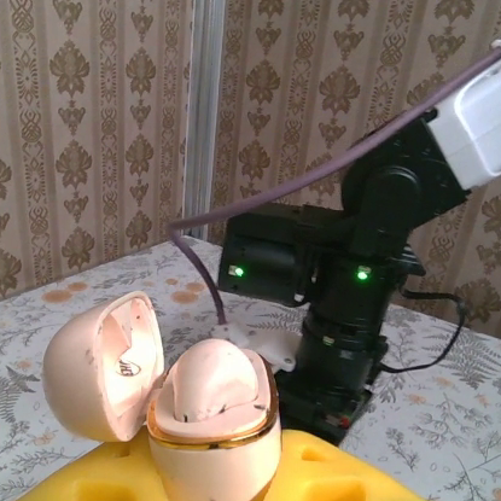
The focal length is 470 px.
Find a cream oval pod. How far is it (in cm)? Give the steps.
Pixel: (213, 414)
Endpoints: (156, 464), (280, 451)
Size in pixels = √((280 - 156)² + (464 - 451)²) = 125 px
Physical size ≈ 1.9 cm
Distance = focal length × physical size / size in pixels = 470 × 1.9 / 125 = 7.1 cm
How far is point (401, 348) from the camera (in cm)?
61.1
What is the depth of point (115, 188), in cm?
80.5
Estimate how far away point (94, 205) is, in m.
0.779
